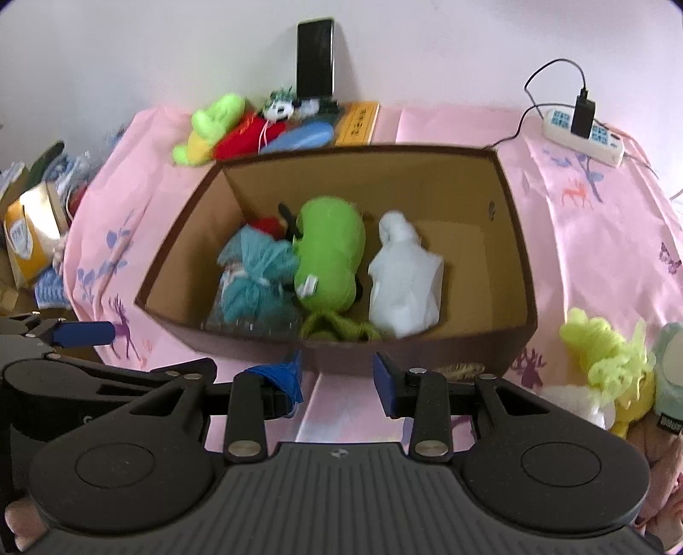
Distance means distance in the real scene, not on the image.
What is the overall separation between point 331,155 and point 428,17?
0.373 meters

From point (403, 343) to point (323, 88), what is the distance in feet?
1.621

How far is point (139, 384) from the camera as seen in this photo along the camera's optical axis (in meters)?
0.103

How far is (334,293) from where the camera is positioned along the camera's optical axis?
27.0cm

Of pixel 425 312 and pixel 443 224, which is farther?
pixel 443 224

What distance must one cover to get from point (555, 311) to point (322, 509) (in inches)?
12.81

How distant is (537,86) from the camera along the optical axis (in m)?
0.445

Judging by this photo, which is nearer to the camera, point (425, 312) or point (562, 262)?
point (425, 312)

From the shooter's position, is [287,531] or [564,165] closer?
[287,531]

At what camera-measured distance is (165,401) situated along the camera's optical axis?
0.240 ft

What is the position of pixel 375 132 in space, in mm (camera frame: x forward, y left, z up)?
(515, -58, 256)

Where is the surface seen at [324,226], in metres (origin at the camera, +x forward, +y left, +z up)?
(0.299, 0.016, 0.050)

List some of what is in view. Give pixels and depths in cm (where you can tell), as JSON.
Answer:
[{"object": "brown box", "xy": [518, 238], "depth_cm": 21.5}, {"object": "pink tablecloth", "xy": [554, 222], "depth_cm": 33.8}, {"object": "yellow fluffy toy", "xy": [606, 355]}]

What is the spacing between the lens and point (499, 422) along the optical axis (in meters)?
0.061

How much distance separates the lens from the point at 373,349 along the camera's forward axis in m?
0.184

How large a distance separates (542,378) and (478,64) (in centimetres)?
53.9

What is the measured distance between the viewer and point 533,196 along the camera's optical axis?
371 millimetres

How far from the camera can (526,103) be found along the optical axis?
0.485m
